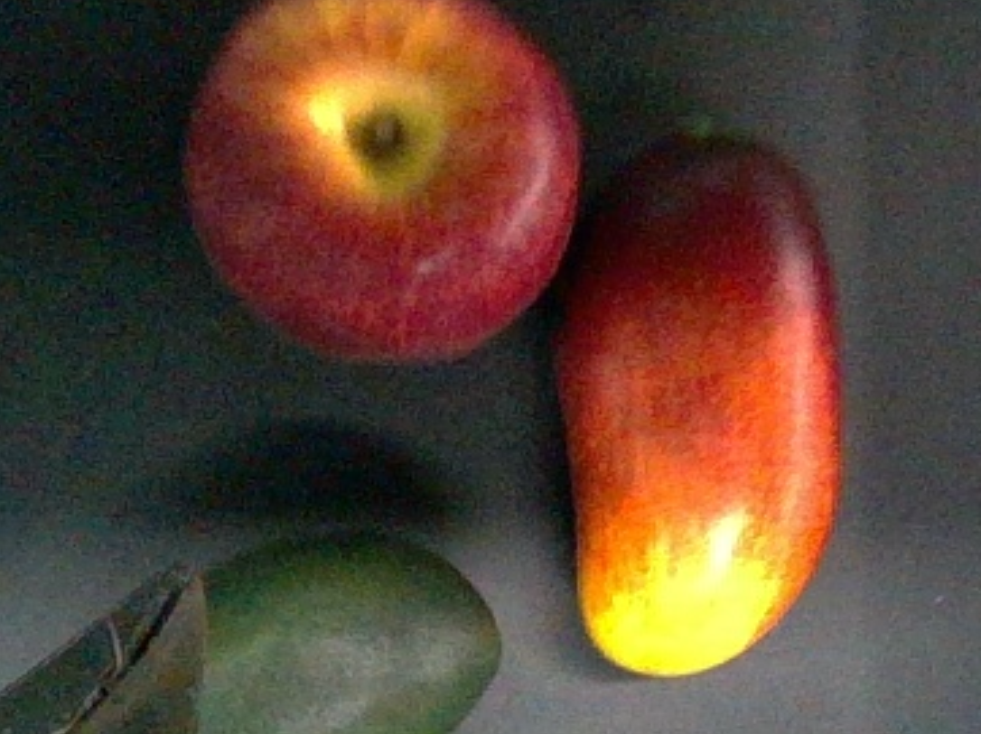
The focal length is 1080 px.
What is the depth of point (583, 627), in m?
0.225
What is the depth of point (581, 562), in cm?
20.5
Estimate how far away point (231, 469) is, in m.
0.218
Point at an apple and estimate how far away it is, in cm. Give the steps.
Pixel: (380, 144)
Opposite edges: (185, 162), (578, 162)
Span in pixels = 578 - 185 = 393 px
Actual span: about 6.3 cm
Depth = focal length * actual span / span in pixels = 1080 * 6.3 / 393 = 17.3 cm
